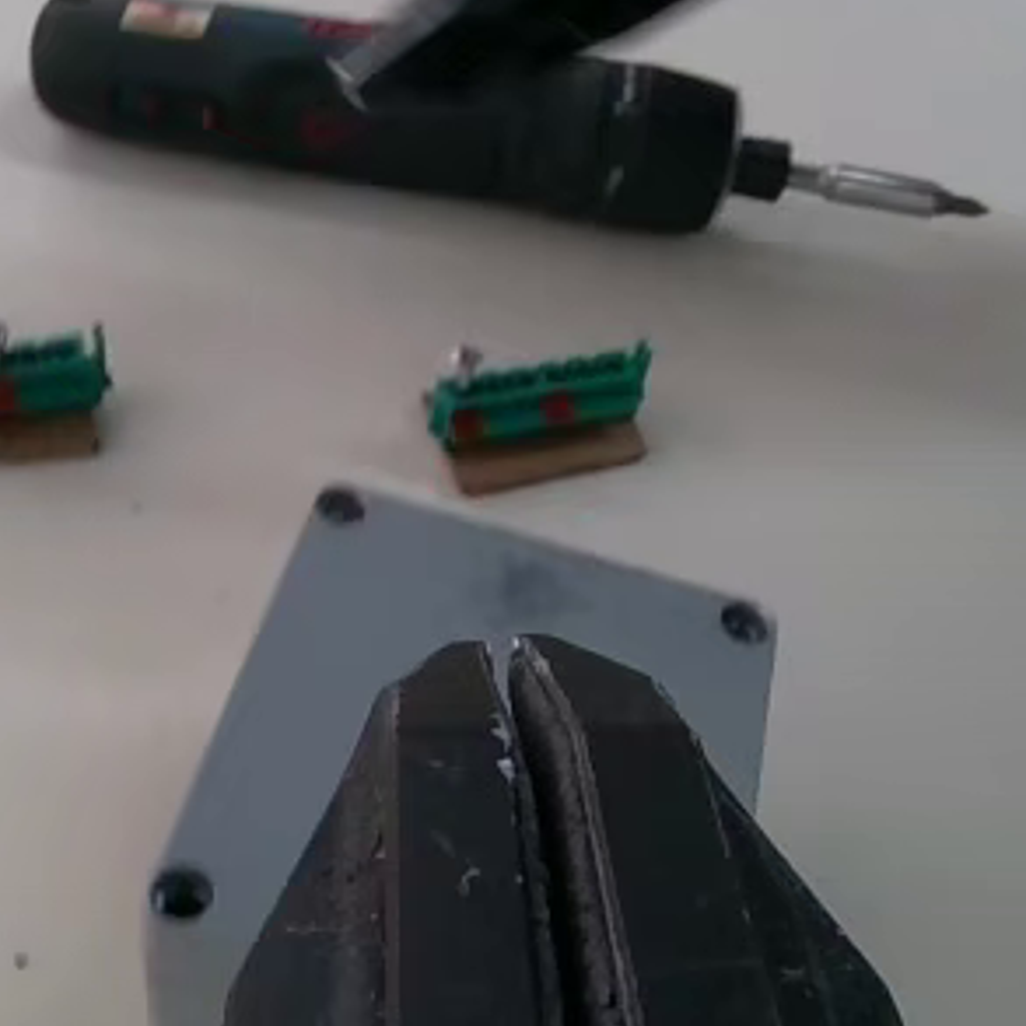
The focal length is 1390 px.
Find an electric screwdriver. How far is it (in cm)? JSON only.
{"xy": [607, 141], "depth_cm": 31.8}
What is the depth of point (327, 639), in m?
0.190
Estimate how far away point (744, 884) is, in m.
0.069
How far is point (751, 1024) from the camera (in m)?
0.060
